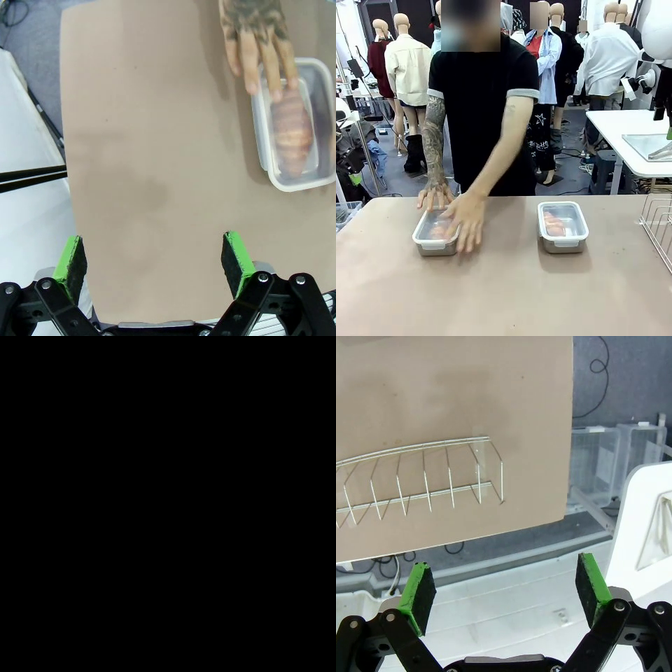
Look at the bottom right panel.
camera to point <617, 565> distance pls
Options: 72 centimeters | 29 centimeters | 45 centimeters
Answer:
72 centimeters
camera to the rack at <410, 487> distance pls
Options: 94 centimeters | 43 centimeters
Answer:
43 centimeters
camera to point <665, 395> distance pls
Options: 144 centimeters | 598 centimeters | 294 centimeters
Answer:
144 centimeters
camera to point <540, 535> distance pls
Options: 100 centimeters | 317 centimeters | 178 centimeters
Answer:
178 centimeters
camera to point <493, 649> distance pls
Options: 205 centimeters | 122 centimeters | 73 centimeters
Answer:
122 centimeters
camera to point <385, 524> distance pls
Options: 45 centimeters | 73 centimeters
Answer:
45 centimeters
